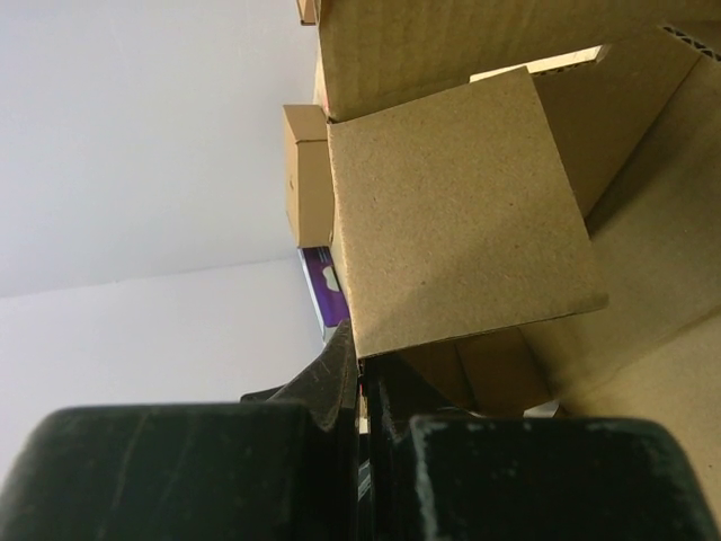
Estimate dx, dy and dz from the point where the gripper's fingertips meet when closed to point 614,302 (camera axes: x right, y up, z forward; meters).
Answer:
(0.103, 0.007, 0.032)

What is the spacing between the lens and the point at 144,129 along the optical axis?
617 mm

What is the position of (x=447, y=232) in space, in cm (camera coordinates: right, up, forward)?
(1.9, 1.1, 10.7)

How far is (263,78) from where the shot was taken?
59.8cm

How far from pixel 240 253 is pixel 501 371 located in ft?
2.633

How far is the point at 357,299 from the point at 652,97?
118mm

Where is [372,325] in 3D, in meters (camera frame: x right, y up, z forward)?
(0.001, -0.011, 0.106)

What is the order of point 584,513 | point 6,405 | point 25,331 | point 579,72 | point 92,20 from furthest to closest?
point 25,331, point 6,405, point 92,20, point 579,72, point 584,513

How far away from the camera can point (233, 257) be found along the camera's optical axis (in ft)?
3.167

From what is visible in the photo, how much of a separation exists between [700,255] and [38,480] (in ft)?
0.575

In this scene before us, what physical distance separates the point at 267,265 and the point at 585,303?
95.8cm

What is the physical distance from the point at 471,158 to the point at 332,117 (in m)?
0.038

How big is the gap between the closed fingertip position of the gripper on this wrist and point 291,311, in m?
0.834

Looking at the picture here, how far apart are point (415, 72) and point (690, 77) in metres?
0.095

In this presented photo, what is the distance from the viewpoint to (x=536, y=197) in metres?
0.104

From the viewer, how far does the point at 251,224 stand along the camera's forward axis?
2.877 feet

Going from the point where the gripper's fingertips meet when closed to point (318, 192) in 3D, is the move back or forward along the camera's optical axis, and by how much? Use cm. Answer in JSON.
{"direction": "forward", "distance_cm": 44.7}

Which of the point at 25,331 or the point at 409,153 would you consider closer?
the point at 409,153

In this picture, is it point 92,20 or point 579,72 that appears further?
point 92,20

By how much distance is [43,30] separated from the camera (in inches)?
18.69

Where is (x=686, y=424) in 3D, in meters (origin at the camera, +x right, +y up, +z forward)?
(0.115, -0.053, 0.159)

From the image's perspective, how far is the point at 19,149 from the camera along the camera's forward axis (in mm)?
589

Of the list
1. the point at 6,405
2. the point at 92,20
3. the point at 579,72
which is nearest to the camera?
the point at 579,72

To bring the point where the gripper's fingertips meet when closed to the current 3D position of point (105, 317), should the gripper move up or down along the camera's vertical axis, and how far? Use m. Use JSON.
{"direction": "down", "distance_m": 0.063}

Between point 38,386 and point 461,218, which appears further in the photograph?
point 38,386

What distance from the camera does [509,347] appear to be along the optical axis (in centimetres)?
24.6

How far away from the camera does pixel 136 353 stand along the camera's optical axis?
2.839ft
